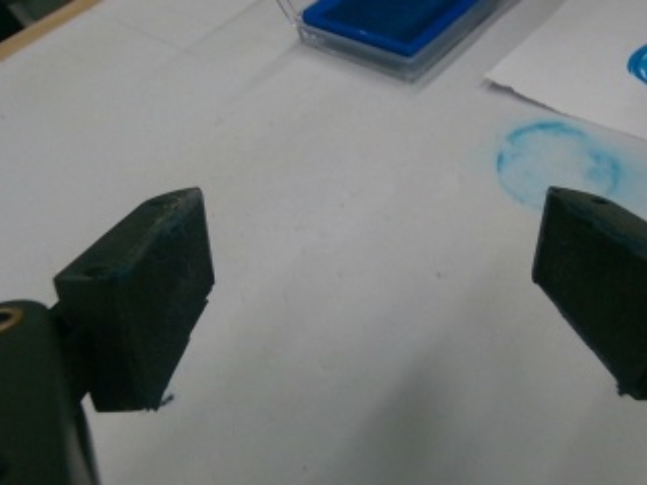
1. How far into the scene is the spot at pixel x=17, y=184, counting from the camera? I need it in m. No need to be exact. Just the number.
0.25
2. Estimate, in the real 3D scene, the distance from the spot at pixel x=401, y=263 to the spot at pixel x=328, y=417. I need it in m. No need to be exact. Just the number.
0.06
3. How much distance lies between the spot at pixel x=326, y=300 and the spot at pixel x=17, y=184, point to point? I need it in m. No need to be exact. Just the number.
0.20
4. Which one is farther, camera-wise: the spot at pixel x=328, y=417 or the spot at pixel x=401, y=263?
spot at pixel x=401, y=263
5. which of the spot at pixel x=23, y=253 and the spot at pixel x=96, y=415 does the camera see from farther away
spot at pixel x=23, y=253
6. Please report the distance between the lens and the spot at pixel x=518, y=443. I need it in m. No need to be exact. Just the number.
0.12
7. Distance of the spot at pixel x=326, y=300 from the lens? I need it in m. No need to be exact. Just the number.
0.16
